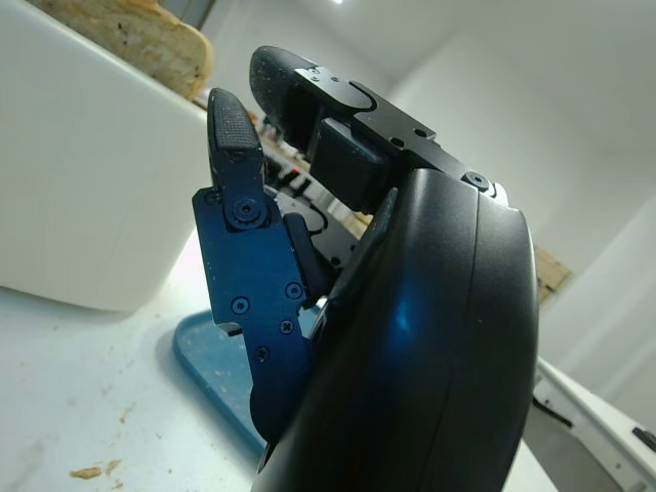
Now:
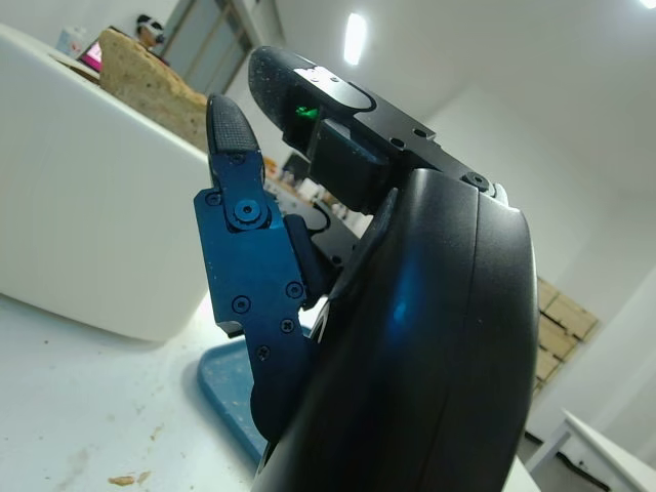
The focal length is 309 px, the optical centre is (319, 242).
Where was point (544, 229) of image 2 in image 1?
[527, 184]
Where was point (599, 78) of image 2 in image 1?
[593, 25]
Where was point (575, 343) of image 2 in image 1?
[547, 294]
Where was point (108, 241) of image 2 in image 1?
[47, 198]
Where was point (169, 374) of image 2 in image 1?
[141, 347]
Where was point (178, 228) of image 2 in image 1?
[134, 180]
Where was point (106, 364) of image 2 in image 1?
[63, 341]
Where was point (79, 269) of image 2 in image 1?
[16, 232]
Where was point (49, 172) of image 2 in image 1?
out of view
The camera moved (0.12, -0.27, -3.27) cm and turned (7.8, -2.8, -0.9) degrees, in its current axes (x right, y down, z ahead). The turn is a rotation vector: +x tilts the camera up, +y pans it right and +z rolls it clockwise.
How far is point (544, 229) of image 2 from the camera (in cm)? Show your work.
Match in image 1: (527, 184)
Lens distortion: small
With the camera's turn undone = (527, 184) rotated by (-7.8, 2.8, 0.9) degrees = (547, 229)
Shift in x = 547 - 544 = 3 px, too small to triangulate
Depth: about 330.4 cm
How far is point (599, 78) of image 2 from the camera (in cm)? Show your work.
Match in image 1: (593, 25)
Lens distortion: too large to triangulate
Depth: about 235.0 cm
